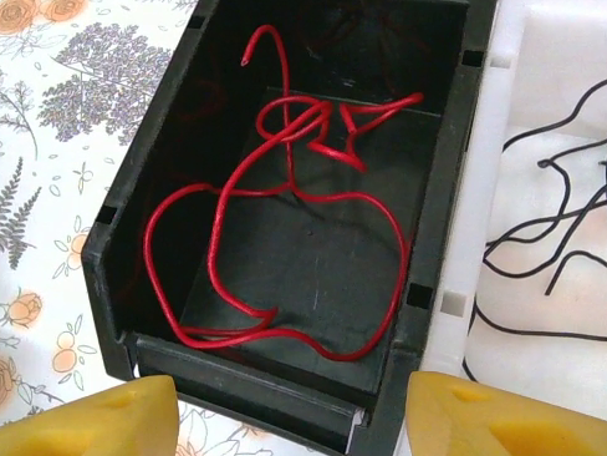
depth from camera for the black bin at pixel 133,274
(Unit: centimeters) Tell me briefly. Maybe 18.8 centimetres.
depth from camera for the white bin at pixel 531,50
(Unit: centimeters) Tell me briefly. Maybe 18.6 centimetres.
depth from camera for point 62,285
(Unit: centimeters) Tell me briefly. Maybe 25.4 centimetres.
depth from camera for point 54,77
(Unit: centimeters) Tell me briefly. Maybe 30.5 centimetres.
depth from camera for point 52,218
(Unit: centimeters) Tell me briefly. Maybe 26.9 centimetres.
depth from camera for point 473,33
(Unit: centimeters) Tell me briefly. Maybe 17.7 centimetres.
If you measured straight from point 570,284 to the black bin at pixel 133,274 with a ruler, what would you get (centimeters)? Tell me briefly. My estimate is 18.3 centimetres.
